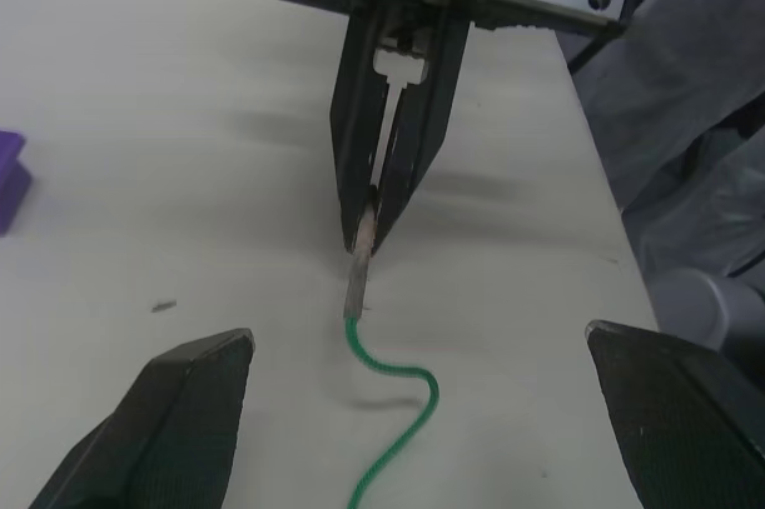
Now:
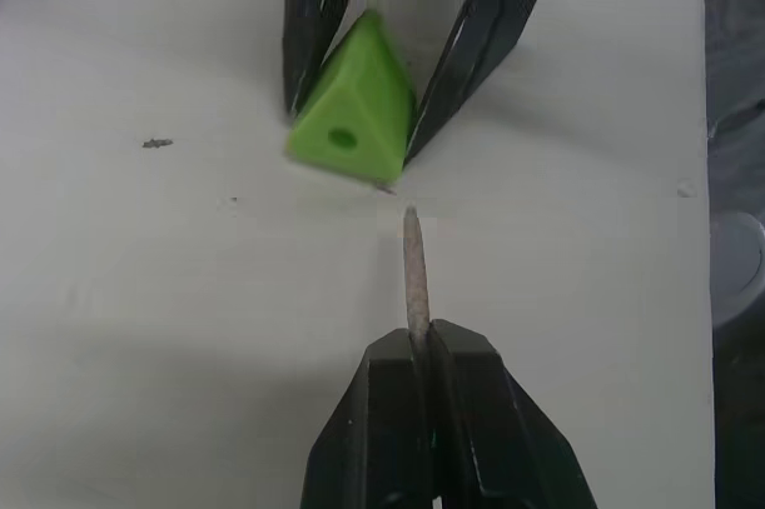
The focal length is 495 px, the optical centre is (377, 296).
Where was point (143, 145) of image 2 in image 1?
[152, 310]
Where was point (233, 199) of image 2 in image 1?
hidden
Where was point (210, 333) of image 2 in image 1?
hidden
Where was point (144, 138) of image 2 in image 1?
[153, 304]
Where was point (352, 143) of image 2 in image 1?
moved
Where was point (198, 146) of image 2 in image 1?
[197, 302]
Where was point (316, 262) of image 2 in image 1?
[312, 375]
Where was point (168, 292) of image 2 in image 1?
hidden
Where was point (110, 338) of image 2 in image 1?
hidden
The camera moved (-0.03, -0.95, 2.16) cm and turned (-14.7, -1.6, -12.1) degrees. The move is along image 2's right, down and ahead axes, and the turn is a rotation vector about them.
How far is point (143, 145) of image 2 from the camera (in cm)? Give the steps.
Match in image 1: (152, 310)
Lens distortion: small
Without the rotation = (152, 310) rotated by (14.7, 1.6, 12.1) degrees = (176, 134)
Parallax in x = 176 - 143 = 33 px
Pixels from centre = 176 - 377 = -201 px
Depth = (focal length · move right - pixels from centre · move ahead) / parallax = (495 · (-0.03) - (-201) · 2.16) / 33 = (-14.85 - (-434.16)) / 33 = 419.31 / 33 = 12.7 cm
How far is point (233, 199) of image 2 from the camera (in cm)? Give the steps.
Match in image 1: hidden, so can't triangulate
Depth by eye ≈ 12.6 cm
